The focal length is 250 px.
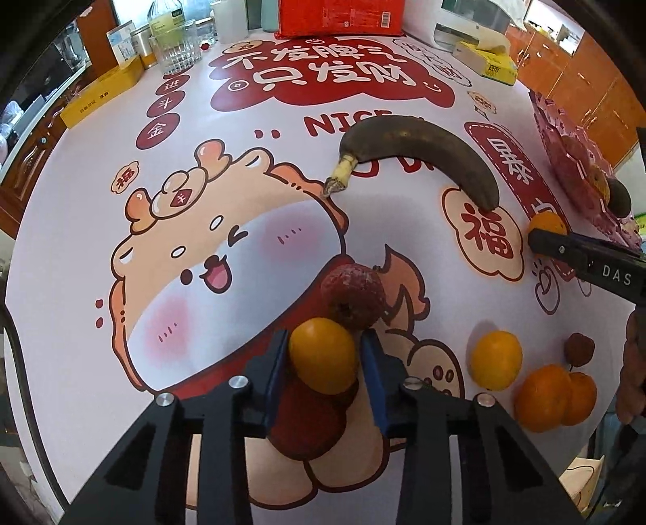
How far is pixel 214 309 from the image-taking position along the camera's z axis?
0.132 meters

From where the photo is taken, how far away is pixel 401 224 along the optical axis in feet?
0.514

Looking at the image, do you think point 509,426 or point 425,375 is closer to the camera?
point 509,426

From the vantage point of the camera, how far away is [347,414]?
0.116 m

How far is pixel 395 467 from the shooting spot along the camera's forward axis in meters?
0.104

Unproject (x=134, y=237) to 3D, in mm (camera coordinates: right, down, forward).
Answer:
(-140, -27, 146)

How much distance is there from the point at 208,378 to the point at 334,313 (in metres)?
0.079

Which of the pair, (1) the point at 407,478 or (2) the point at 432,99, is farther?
(2) the point at 432,99

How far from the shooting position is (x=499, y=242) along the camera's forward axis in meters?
0.158

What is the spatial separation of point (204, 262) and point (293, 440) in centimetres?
11.5

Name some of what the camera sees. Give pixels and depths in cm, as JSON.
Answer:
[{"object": "yellow fruit", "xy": [323, 355], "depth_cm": 10.3}, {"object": "dark red fruit", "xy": [352, 295], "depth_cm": 11.1}]

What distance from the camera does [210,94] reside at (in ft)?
0.698

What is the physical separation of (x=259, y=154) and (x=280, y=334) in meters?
0.140

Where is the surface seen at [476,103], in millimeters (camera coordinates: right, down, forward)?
(224, -246, 242)

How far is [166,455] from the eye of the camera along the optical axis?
0.044m

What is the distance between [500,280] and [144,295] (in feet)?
0.810

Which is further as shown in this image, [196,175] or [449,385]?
[196,175]

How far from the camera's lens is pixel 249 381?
3.05 inches
